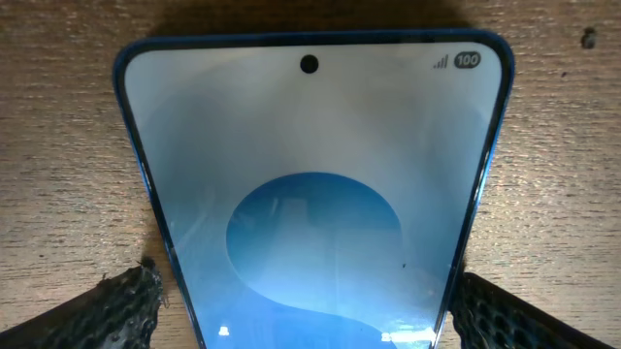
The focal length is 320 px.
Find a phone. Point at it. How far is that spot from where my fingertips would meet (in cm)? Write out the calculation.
Where the fingertips would meet: pixel (307, 286), depth ≈ 9.5 cm
Phone: pixel (313, 136), depth ≈ 6.5 cm
Ahead = object depth - fingertip depth = 6.5 - 9.5 = -3.0 cm
Right of the fingertips ≈ 0.2 cm
Down from the fingertips ≈ -4.2 cm
Distance = √(ahead² + right² + down²) = √((-3.0)² + 0.2² + (-4.2)²) = 5.2 cm
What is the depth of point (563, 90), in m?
0.068
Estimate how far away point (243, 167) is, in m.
0.069
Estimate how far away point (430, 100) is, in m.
0.062
